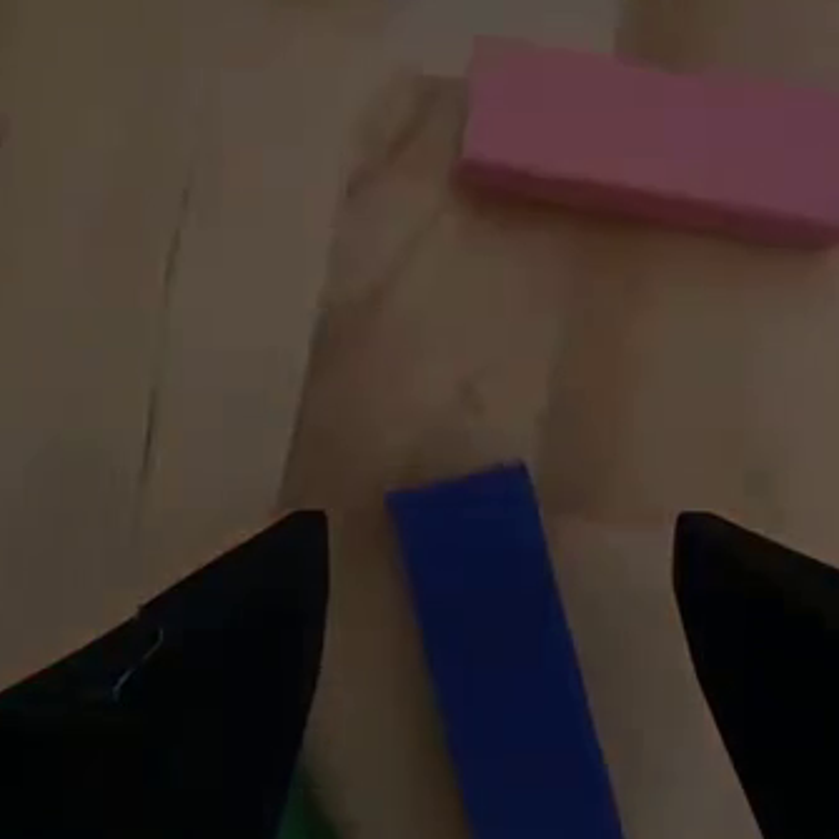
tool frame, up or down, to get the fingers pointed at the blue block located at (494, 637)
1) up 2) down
2)
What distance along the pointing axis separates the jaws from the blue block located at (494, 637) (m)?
0.017 m
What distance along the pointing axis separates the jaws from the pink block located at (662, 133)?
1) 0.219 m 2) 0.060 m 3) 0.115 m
2)
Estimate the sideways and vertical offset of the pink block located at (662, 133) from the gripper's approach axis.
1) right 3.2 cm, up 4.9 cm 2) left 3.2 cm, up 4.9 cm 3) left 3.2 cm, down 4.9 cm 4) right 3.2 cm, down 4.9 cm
1)
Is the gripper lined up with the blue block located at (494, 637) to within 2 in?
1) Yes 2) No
1)
